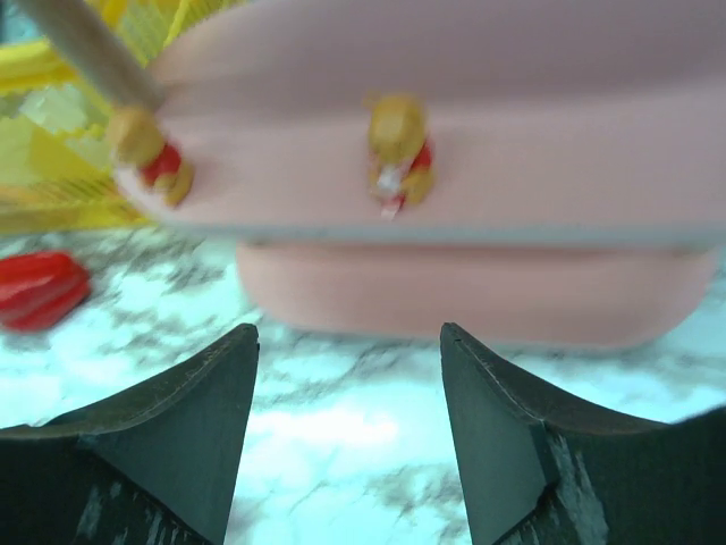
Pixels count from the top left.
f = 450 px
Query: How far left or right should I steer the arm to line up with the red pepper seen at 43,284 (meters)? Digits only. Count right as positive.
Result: -0.308
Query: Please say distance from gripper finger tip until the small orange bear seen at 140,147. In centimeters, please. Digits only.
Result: 13.9
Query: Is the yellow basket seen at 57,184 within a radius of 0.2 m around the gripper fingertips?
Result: No
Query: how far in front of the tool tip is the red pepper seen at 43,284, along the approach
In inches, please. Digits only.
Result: 7.6
